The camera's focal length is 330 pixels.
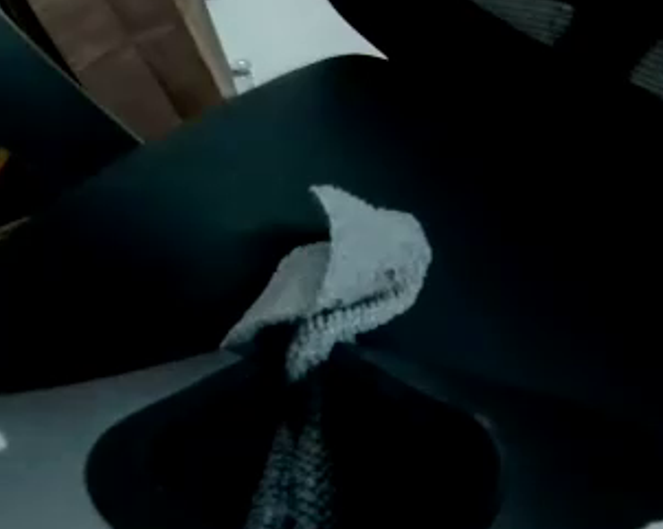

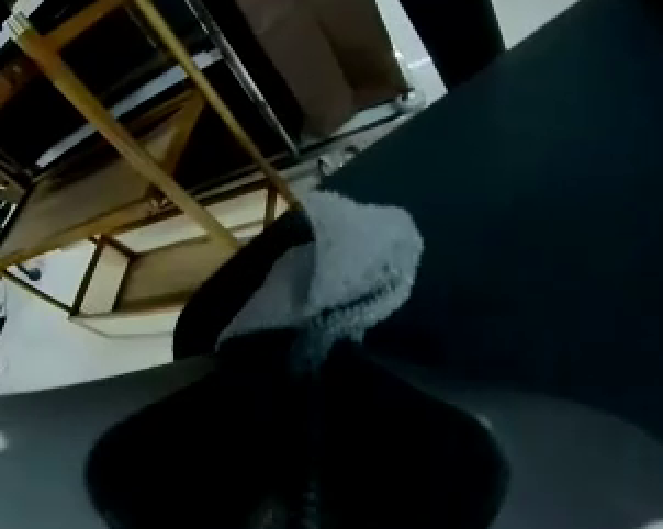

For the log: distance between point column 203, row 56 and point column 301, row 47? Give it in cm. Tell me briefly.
Straight line: 20.7 cm.

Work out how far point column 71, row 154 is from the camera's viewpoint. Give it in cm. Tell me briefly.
It's roughly 65.7 cm from the lens.

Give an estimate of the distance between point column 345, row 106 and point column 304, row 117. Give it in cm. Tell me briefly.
The distance is about 10.7 cm.

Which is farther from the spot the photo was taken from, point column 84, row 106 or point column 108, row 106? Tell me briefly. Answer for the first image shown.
Farther: point column 108, row 106

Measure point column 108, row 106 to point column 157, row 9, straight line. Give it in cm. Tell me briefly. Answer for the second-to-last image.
Looks like 23.2 cm.

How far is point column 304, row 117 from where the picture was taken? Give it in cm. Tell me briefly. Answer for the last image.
73.5 cm, roughly.

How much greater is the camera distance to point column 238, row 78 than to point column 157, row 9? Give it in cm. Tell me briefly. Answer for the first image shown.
Around 49.6 cm, I think.

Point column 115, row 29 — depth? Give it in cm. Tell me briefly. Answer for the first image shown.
I'd say 43.6 cm.

